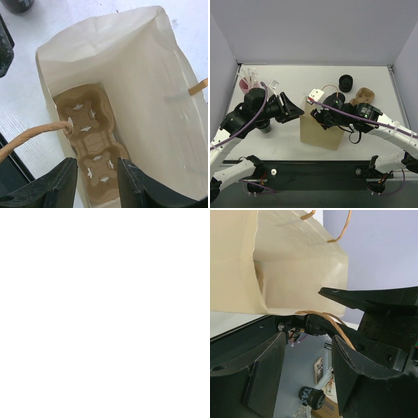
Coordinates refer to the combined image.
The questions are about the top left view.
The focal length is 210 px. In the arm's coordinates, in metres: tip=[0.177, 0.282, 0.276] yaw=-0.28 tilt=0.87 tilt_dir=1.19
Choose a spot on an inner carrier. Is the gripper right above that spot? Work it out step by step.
Inner carrier: pixel (91, 141)
Going straight down, the gripper lands at: (79, 133)
Offset right in the image ≈ 0.021 m
Offset up in the image ≈ -0.013 m
Image right, in the arm's axes = (cos(yaw), sin(yaw)) = (cos(-0.28), sin(-0.28)) = (0.961, -0.276)
Image up, in the arm's axes = (-sin(yaw), cos(yaw)) = (0.276, 0.961)
Move = offset right · image right + offset up · image up = 0.021 · (0.961, -0.276) + (-0.013) · (0.276, 0.961) = (0.017, -0.018) m
New position = tip + move = (0.177, 0.282) + (0.017, -0.018) = (0.194, 0.264) m
Length of the move = √(0.017² + (-0.018)²) = 0.025 m
Lined up (within 0.02 m)? 0.025 ≥ 0.02, so no
